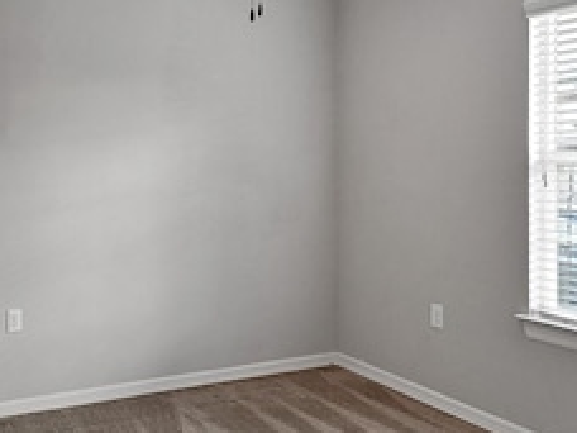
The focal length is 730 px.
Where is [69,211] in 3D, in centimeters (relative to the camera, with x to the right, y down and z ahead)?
(-121, -3, 384)

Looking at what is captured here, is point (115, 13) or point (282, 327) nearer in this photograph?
point (115, 13)

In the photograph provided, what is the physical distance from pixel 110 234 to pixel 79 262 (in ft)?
0.76

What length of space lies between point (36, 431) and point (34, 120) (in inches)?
62.6

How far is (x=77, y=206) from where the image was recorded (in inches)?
152

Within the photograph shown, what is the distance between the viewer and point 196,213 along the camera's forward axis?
14.1 ft

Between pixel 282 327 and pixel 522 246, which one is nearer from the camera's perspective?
pixel 522 246

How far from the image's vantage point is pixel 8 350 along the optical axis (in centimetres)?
368

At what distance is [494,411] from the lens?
388cm

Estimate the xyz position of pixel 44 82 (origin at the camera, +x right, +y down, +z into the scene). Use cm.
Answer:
(-132, -72, 371)

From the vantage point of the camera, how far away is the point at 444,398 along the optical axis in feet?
13.6

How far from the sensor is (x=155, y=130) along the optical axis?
412 cm

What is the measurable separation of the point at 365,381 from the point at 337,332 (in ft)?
1.42

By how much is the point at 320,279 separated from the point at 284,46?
1.52 m

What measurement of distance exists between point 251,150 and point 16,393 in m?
1.97

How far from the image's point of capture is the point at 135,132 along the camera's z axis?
404cm

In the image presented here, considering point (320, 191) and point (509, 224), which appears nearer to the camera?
point (509, 224)

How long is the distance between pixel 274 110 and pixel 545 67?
5.34 ft

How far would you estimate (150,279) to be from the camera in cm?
414

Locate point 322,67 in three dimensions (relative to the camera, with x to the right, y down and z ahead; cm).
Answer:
(19, -98, 477)

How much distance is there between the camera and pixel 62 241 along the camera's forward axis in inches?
150
